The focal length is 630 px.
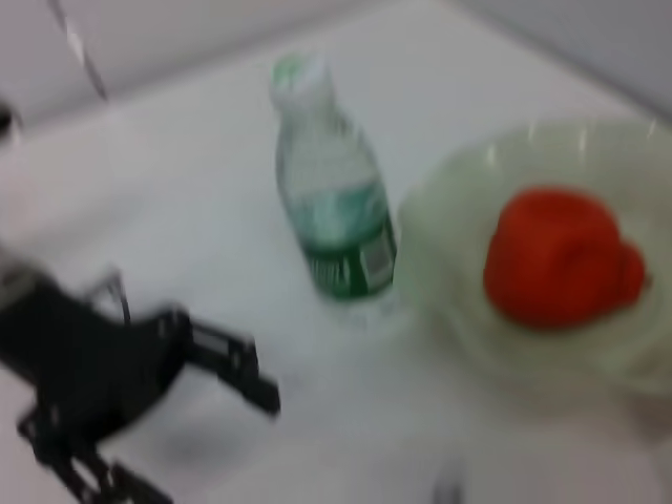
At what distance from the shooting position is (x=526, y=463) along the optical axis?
0.327 meters

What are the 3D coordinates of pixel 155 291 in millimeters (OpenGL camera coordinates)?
(-142, -29, -484)

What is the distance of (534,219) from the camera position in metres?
0.366

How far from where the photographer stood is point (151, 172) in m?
0.613

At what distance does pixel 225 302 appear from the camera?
0.459 meters

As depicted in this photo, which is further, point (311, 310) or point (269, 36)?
point (269, 36)

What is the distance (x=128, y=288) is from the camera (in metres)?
0.494

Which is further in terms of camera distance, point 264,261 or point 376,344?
point 264,261

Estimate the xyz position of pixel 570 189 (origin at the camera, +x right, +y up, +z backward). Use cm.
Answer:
(15.3, 4.3, -43.1)

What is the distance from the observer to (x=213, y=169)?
595 mm

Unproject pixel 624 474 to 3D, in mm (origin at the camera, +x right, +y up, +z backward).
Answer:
(137, -108, -313)

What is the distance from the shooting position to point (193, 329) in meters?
0.312

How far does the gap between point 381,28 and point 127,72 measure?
29.7 cm

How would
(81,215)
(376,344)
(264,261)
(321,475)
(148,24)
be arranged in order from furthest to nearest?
(148,24) → (81,215) → (264,261) → (376,344) → (321,475)

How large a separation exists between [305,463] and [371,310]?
0.325 ft

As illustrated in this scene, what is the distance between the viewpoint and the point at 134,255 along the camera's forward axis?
1.714 ft

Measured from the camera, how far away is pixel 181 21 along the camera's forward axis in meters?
0.723

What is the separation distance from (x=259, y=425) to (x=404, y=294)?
0.420 feet

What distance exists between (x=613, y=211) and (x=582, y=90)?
18.2 cm

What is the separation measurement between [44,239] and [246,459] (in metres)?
0.320

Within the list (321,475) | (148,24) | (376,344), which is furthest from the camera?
(148,24)

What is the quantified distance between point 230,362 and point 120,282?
233mm

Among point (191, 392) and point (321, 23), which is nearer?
point (191, 392)
